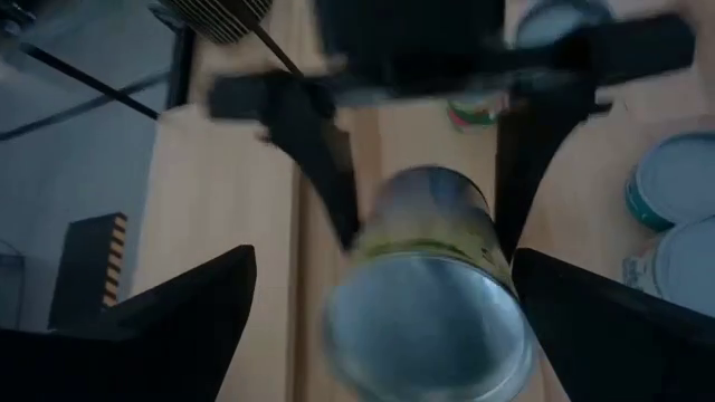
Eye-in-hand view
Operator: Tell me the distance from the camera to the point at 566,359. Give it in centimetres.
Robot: I'd say 8.5 centimeters.
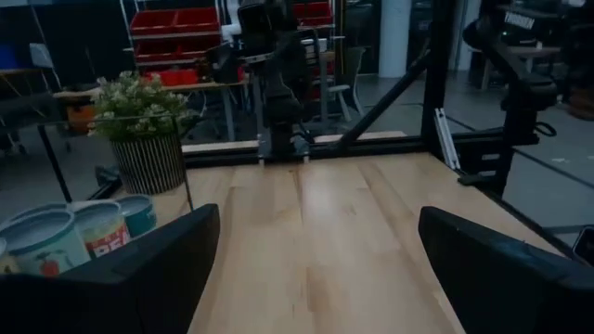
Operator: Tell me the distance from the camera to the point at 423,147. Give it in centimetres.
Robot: I'd say 75.8 centimeters.
